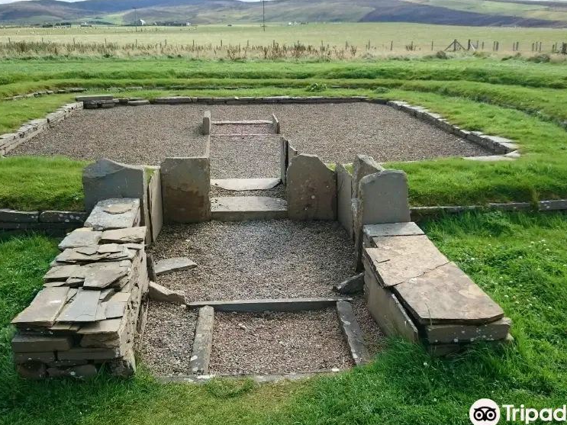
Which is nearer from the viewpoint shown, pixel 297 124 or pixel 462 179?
pixel 462 179

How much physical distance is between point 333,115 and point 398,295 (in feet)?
42.1

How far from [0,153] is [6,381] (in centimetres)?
835

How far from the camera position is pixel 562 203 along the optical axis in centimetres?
814

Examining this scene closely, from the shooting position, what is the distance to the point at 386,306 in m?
5.40

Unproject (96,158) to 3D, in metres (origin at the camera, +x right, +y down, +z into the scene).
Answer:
(-3.89, -1.13, 11.87)

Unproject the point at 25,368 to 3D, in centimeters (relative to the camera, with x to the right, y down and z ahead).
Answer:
(-199, 120, 438)

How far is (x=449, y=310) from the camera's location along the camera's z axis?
182 inches

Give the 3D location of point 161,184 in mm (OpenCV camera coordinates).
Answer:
(-1817, -420, 8452)

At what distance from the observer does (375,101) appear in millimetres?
19613

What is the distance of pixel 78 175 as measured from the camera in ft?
29.6

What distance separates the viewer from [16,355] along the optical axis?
4310 millimetres

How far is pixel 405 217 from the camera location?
666 cm

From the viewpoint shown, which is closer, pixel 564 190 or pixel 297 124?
pixel 564 190

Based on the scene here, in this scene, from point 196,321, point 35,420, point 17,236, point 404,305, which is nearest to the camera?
point 35,420

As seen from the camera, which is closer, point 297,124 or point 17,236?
point 17,236

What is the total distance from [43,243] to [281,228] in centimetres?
326

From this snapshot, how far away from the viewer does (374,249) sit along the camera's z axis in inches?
235

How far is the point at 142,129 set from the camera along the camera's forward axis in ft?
49.7

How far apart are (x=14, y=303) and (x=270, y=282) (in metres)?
2.77

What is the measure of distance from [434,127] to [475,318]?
1146 cm

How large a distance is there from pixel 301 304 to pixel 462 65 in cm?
2284

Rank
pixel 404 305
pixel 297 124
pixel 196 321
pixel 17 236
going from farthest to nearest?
pixel 297 124 > pixel 17 236 > pixel 196 321 > pixel 404 305
